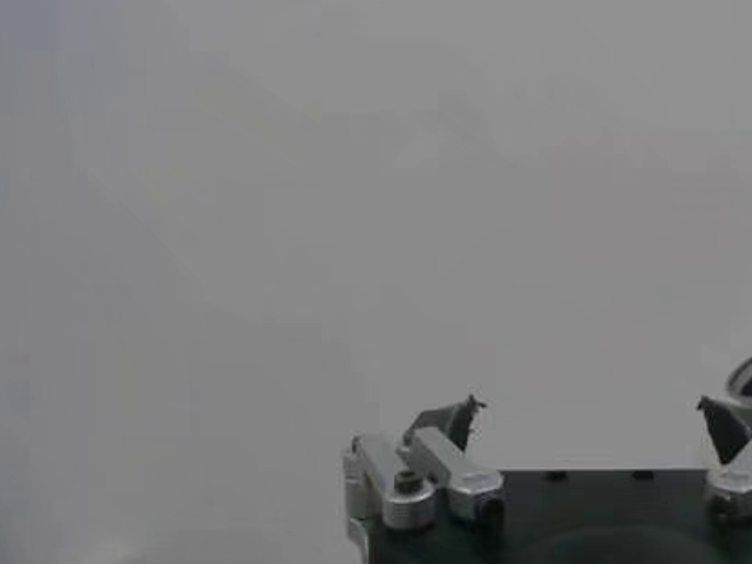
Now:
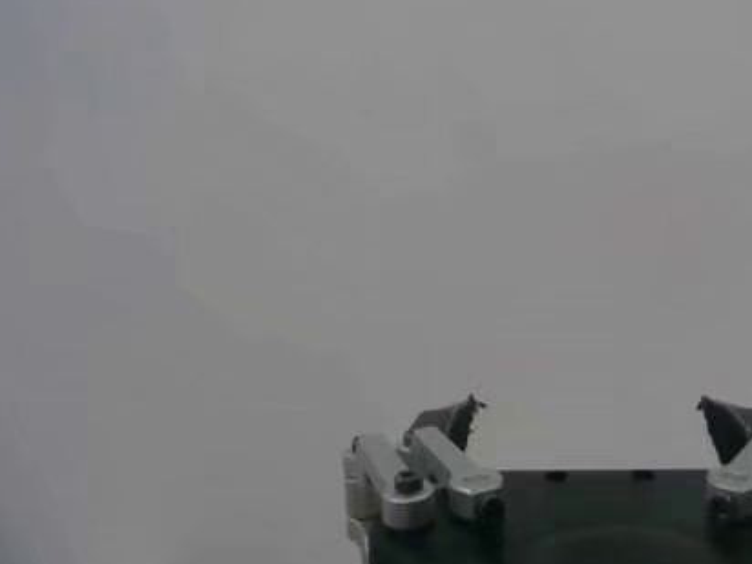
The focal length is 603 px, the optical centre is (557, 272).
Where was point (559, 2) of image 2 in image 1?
out of view
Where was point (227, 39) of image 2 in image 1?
[209, 16]
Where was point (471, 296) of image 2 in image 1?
[449, 282]
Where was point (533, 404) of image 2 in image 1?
[507, 390]
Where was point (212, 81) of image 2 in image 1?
[193, 58]
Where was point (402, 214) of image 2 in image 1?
[382, 199]
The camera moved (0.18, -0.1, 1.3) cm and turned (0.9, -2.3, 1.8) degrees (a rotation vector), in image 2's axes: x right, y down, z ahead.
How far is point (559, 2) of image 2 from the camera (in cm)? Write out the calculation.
In image 1: out of view, so can't triangulate
Estimated depth ≈ 69.9 cm
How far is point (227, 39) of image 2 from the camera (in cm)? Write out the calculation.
In image 1: (209, 16)
Lens distortion: small
With the camera's turn undone = (209, 16) rotated by (-0.9, 2.3, -1.8) degrees = (235, 43)
Shift in x = 235 − 227 = 8 px, too small to triangulate
Estimated depth ≈ 65.7 cm
